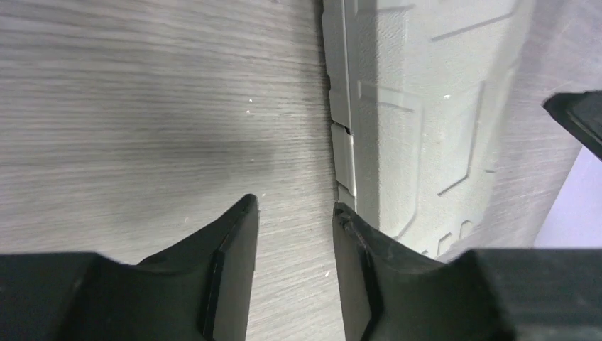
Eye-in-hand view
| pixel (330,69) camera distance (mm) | 153 |
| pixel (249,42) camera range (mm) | 135 |
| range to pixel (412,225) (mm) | 188 |
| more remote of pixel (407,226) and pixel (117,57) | pixel (407,226) |
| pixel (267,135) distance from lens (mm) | 158 |
